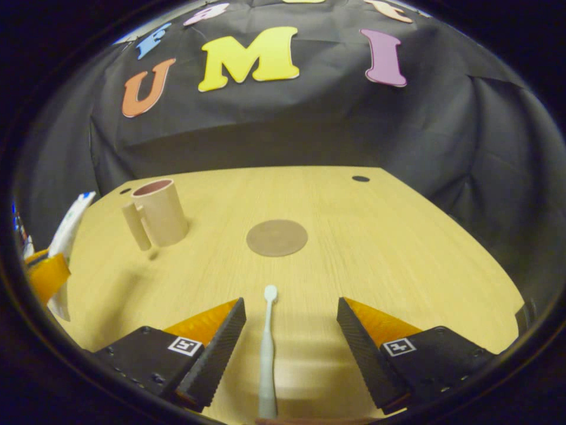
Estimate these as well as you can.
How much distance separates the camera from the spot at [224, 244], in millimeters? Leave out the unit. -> 260
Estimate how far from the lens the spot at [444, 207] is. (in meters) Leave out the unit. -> 0.581
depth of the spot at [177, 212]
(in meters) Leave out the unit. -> 0.257
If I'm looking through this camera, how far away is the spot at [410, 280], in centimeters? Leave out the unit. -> 17.5
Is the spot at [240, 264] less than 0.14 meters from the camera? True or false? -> false
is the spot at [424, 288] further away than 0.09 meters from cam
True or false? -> true
